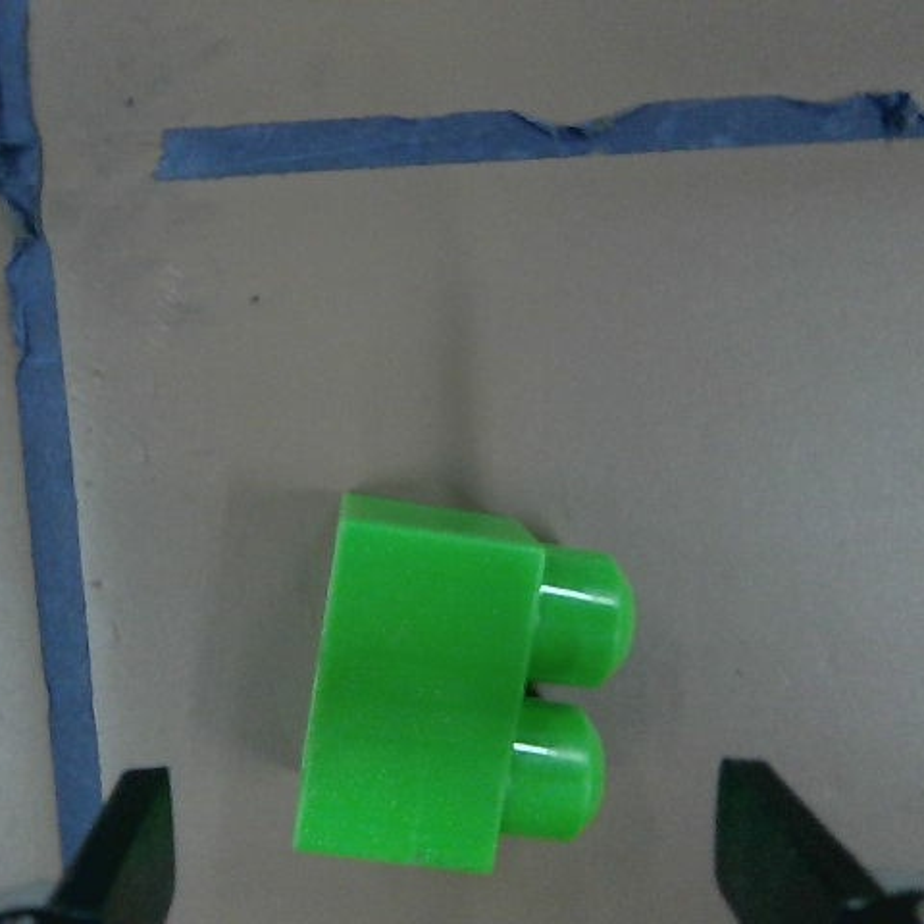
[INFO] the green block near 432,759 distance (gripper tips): 5 mm
